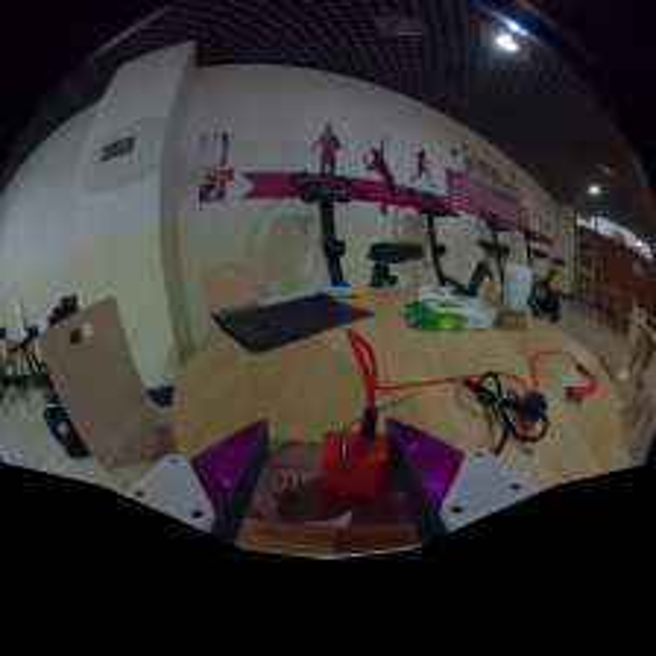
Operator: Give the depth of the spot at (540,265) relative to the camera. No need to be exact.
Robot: The z-distance from the camera to the spot at (540,265) is 155 inches.
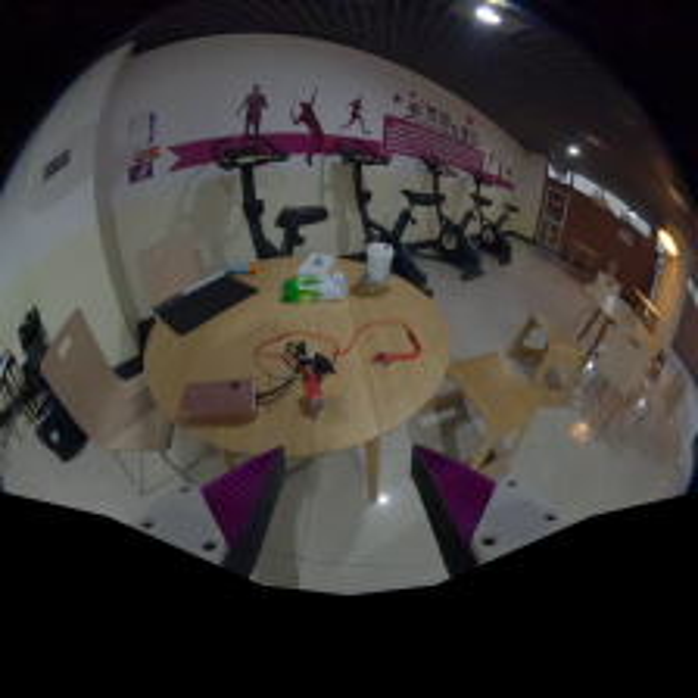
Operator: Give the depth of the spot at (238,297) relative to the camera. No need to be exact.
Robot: The z-distance from the camera to the spot at (238,297) is 33 inches.
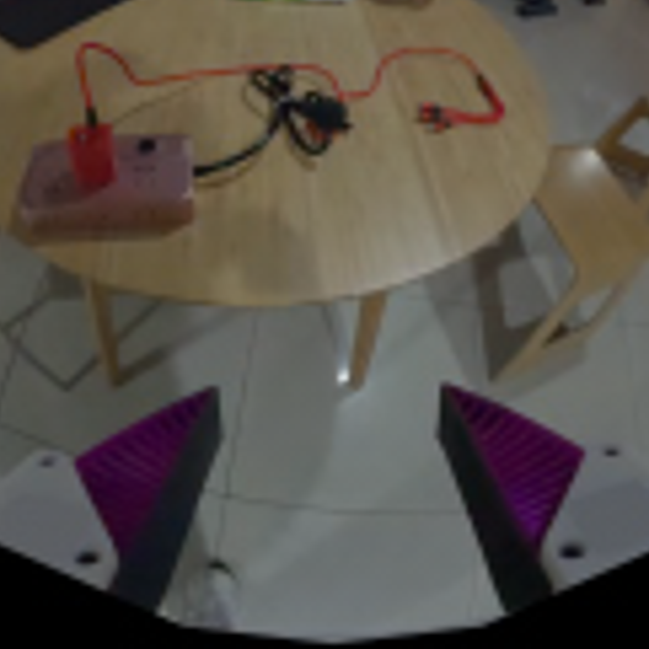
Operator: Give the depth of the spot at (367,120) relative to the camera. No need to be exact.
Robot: The z-distance from the camera to the spot at (367,120) is 19 inches.
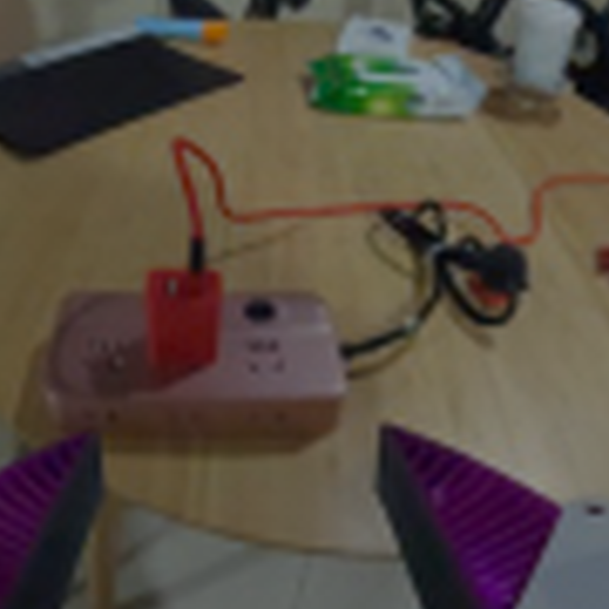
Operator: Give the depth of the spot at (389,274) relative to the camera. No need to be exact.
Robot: The z-distance from the camera to the spot at (389,274) is 17 inches.
